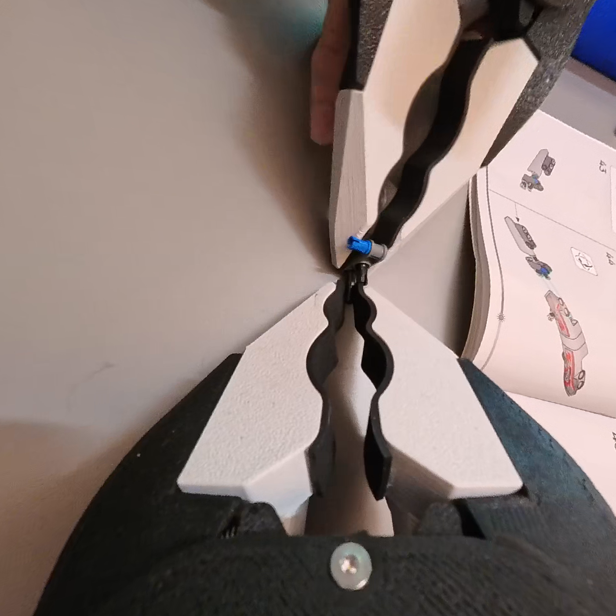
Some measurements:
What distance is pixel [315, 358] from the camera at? 3.8 inches
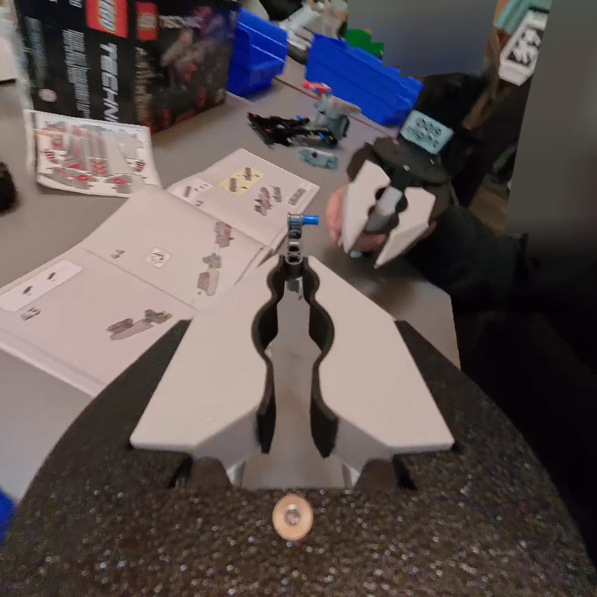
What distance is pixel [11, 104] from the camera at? 13.5 inches
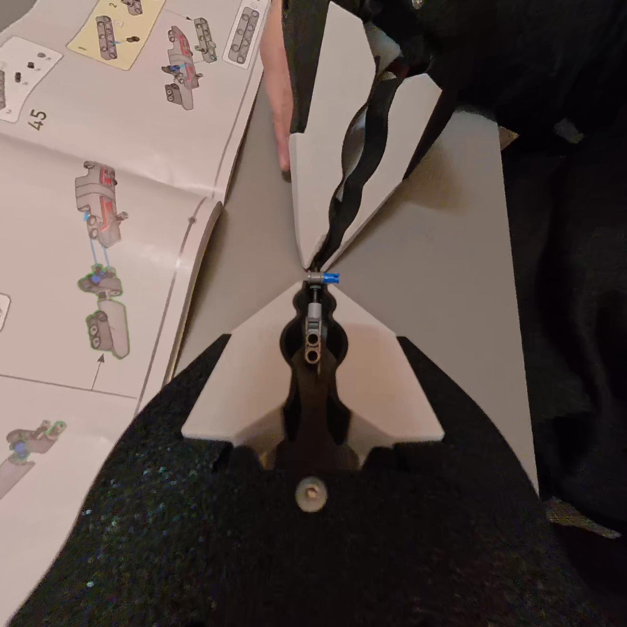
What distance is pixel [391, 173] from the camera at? 5.2 inches
